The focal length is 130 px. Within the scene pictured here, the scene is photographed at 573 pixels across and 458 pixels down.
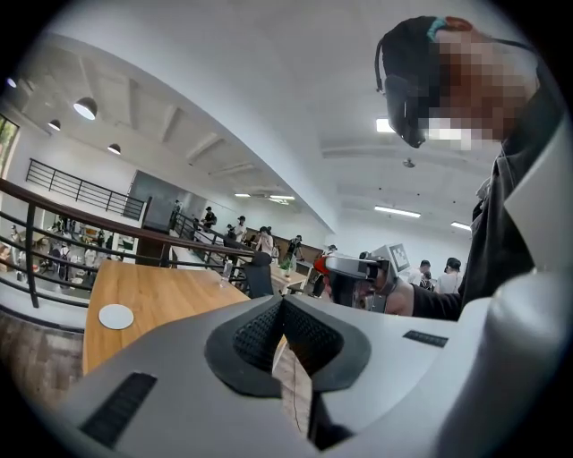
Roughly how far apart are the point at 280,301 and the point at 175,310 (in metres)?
0.723

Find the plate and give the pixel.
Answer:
(116,315)

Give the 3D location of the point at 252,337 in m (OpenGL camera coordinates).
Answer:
(-0.020, -0.067, -0.070)

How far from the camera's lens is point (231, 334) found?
6.0 cm

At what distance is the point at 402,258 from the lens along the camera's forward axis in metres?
0.230

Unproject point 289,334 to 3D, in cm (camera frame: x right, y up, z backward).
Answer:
(0.4, -8.5, -9.5)

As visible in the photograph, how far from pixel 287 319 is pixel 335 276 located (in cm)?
18.1

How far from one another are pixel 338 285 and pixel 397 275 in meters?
0.119

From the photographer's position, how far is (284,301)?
0.326 feet

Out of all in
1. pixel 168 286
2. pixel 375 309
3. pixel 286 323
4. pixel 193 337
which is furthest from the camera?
pixel 168 286

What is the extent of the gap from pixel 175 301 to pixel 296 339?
0.787 m

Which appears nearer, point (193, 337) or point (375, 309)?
point (193, 337)

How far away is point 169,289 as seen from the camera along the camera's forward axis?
0.610 metres

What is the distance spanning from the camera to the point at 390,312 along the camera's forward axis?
0.702ft

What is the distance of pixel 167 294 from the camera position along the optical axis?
1.839ft

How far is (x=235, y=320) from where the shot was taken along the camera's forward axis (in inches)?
2.77

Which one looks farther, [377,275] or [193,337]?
[377,275]

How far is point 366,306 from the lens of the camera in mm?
214
